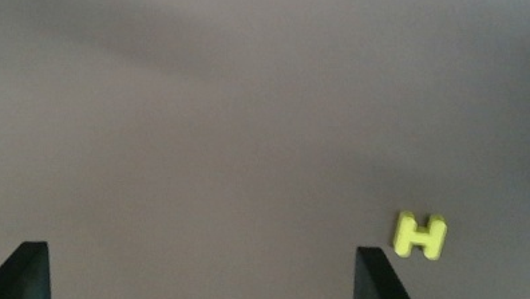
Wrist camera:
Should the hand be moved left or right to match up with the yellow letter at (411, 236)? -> Right
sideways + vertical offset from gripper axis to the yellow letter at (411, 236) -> Right: 12.9 centimeters; down: 6.3 centimeters
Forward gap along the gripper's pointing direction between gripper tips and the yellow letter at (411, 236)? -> 18.1 centimeters
